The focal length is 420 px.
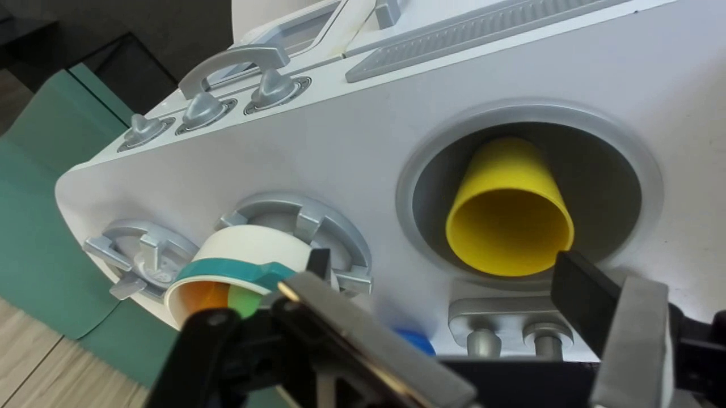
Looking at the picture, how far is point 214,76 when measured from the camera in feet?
1.377

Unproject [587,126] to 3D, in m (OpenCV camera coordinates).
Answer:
(0.120, -0.043, 0.224)

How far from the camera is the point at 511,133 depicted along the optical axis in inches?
10.05

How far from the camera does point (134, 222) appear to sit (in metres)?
0.384

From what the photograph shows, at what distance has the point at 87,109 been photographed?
4.479 ft

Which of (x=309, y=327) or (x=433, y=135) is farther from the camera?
(x=433, y=135)

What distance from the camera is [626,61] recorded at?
0.201 metres

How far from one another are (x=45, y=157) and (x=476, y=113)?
1.775 metres

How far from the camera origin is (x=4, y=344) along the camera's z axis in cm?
154.0

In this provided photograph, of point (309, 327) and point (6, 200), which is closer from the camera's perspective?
point (309, 327)

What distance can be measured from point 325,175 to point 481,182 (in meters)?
0.118

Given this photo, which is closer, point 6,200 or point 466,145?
point 466,145

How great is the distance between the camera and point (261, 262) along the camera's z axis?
274mm

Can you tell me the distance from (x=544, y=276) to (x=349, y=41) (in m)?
0.244

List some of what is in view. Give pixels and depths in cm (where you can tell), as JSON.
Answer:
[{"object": "white pot", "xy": [243, 250], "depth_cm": 28.1}, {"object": "sink", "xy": [527, 111], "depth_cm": 22.6}, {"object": "yellow cup", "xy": [511, 206]}]

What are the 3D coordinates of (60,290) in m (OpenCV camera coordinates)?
(-1.173, 0.326, 1.607)

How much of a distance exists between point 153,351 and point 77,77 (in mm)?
1166

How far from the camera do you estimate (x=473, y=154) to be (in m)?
0.266
